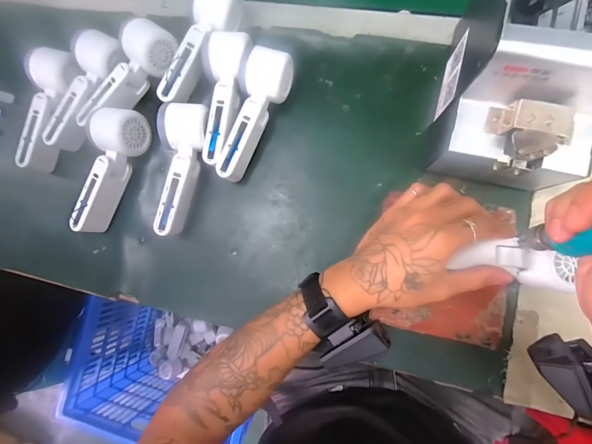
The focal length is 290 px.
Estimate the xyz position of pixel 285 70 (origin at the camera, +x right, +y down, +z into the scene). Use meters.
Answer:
(-0.012, -0.185, 0.356)

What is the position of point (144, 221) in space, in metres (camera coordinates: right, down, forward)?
(-0.207, 0.000, 0.399)

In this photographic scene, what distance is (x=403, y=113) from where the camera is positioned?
0.370m

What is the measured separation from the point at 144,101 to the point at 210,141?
0.130 meters

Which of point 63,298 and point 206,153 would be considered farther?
point 63,298

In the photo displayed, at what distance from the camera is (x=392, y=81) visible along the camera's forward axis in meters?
0.371

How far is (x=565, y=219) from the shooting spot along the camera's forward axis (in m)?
0.190

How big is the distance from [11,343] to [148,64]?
57.7 cm

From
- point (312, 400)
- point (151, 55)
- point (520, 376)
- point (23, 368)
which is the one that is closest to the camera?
point (520, 376)

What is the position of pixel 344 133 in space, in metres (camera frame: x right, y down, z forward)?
(0.063, -0.116, 0.380)

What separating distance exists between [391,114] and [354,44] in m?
0.102

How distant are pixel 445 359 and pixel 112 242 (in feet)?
1.470

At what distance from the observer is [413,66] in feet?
1.215

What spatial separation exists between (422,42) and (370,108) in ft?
0.336

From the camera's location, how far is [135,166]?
397mm

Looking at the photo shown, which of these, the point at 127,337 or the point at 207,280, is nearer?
the point at 207,280

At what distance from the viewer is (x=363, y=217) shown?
36.5cm

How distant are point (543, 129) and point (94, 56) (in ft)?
1.652

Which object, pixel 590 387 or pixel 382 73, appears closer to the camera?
pixel 590 387

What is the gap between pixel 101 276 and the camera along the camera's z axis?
40.2 cm

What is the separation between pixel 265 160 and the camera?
1.275 ft

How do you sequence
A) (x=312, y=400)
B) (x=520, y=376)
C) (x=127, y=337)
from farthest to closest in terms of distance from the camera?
(x=127, y=337), (x=312, y=400), (x=520, y=376)

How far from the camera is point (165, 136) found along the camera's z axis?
1.164ft
